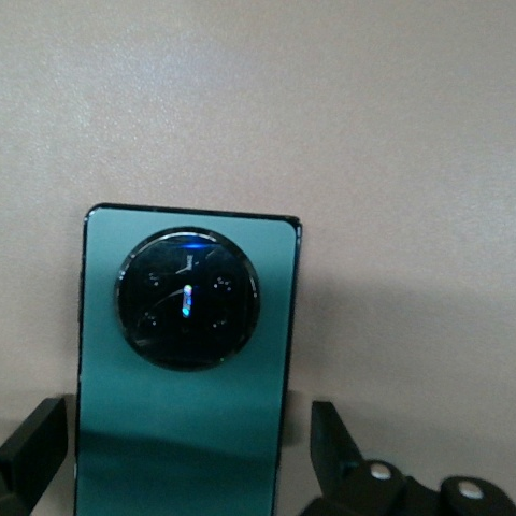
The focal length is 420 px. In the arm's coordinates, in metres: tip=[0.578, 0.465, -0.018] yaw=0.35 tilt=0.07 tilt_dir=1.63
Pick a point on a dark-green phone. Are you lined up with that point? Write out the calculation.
Dark-green phone: at (186, 367)
Where the gripper would land: (192, 411)
Offset right in the picture ≈ -0.001 m
Offset up in the picture ≈ 0.027 m
Picture right, in the arm's axes = (cos(yaw), sin(yaw)) = (cos(0.35), sin(0.35)) = (0.939, 0.343)
Picture up, in the arm's axes = (-sin(yaw), cos(yaw)) = (-0.343, 0.939)
Move = offset right × picture right + offset up × picture up = -0.001 × (0.939, 0.343) + 0.027 × (-0.343, 0.939) = (-0.010, 0.025) m
Goal = tip + move = (0.578, 0.465) + (-0.010, 0.025) = (0.568, 0.490) m
Distance to move = √((-0.010)² + 0.025²) = 0.027 m
Lined up (within 0.02 m)? 0.027 ≥ 0.02, so no
